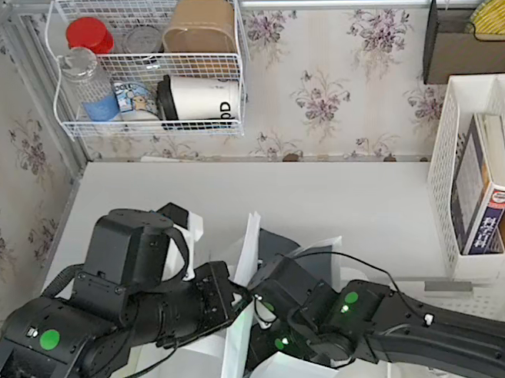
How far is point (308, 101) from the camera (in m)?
1.166
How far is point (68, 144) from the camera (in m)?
1.196
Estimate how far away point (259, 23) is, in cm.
103.5
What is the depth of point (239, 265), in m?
0.675
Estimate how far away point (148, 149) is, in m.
1.245
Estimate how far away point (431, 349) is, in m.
0.546
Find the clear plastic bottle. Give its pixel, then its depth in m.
(86, 91), 0.924 m
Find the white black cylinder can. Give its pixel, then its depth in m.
(177, 98), 0.935 m
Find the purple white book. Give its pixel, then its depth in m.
(479, 199), 0.899 m
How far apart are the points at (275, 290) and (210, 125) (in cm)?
42.8
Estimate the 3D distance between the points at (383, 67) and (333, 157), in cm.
24.7
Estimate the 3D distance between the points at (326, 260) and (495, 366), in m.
0.375
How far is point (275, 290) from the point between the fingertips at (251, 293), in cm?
4.8
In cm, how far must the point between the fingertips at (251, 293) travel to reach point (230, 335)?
6.7
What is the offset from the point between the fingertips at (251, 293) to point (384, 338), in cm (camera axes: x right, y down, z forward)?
14.9, 3.0, -10.1
